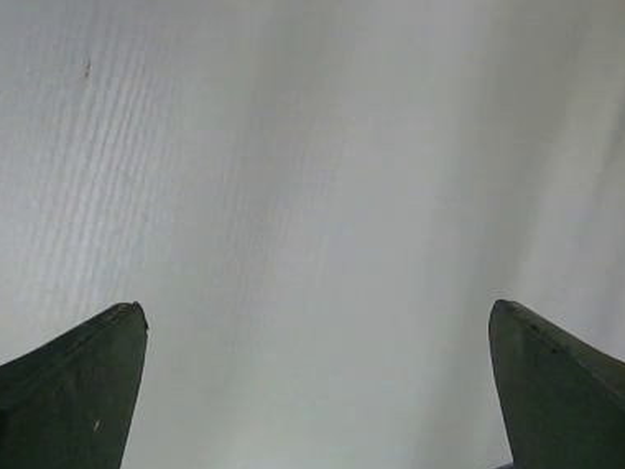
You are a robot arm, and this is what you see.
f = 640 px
i need the depth for the spot at pixel (527, 145) Answer: around 443 mm
i need the depth for the spot at pixel (438, 162) Answer: around 389 mm
i need the depth for the spot at pixel (45, 468) Answer: around 96 mm
